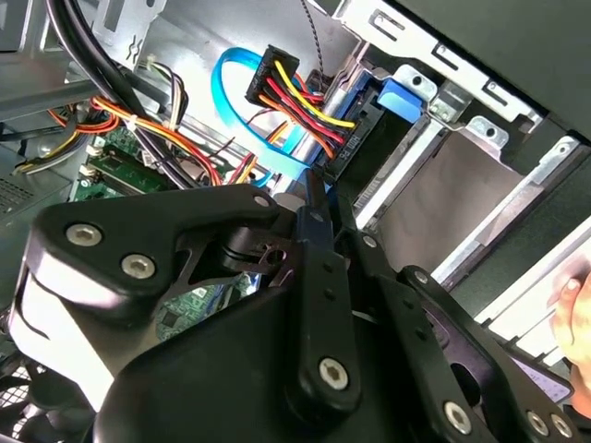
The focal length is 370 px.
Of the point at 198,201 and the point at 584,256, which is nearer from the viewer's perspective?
the point at 198,201

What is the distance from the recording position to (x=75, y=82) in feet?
0.803

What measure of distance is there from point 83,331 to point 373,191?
0.127 meters

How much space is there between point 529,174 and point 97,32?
10.03 inches

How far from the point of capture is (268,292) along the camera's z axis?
0.089 m

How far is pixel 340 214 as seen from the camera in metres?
0.135

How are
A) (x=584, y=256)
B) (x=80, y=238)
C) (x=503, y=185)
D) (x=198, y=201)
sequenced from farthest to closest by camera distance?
1. (x=584, y=256)
2. (x=503, y=185)
3. (x=198, y=201)
4. (x=80, y=238)

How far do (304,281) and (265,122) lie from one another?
0.241 meters

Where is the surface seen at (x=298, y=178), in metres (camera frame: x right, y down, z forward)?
(0.002, -0.019, 0.169)

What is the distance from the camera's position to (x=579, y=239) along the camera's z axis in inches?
12.87

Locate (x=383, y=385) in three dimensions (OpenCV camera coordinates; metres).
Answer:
(0.019, 0.035, 0.076)

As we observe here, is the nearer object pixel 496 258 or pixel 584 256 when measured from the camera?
pixel 496 258

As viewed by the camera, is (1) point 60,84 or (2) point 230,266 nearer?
(2) point 230,266

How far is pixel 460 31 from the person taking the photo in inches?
4.50

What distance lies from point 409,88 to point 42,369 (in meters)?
0.369

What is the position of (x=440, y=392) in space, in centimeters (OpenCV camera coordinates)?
(2.8, 3.3, 6.9)

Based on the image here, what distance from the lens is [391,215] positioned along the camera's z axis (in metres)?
0.307

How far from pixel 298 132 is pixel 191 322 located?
0.259m

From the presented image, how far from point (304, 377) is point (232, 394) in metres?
0.012

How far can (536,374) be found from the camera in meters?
0.388

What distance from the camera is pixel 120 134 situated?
0.999 ft

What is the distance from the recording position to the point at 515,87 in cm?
12.0

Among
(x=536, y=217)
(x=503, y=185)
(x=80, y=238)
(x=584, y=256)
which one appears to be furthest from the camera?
(x=584, y=256)
